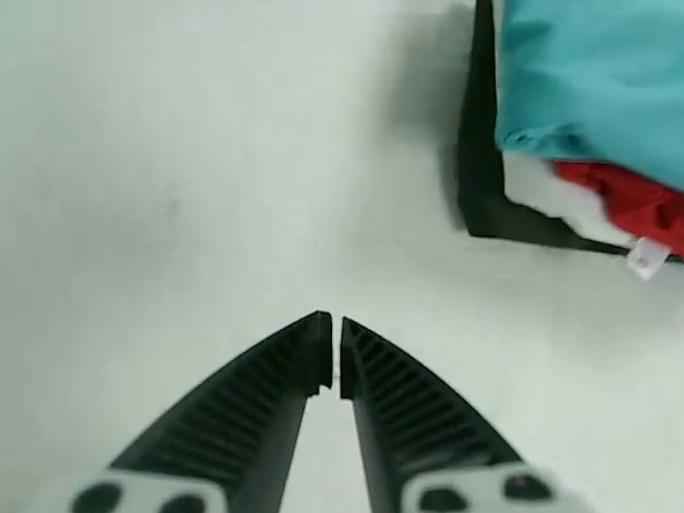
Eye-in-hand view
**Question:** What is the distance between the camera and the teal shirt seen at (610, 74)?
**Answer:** 18.6 cm.

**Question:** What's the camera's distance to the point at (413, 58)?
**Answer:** 29.4 cm.

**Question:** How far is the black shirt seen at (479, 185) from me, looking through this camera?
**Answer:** 25.1 cm.

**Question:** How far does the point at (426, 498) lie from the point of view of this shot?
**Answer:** 7.5 cm.

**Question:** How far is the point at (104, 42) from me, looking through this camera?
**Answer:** 28.8 cm.

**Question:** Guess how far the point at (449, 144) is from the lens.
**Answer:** 28.3 cm.

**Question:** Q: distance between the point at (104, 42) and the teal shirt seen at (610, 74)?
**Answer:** 25.2 cm.

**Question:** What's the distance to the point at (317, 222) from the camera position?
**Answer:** 26.9 cm.

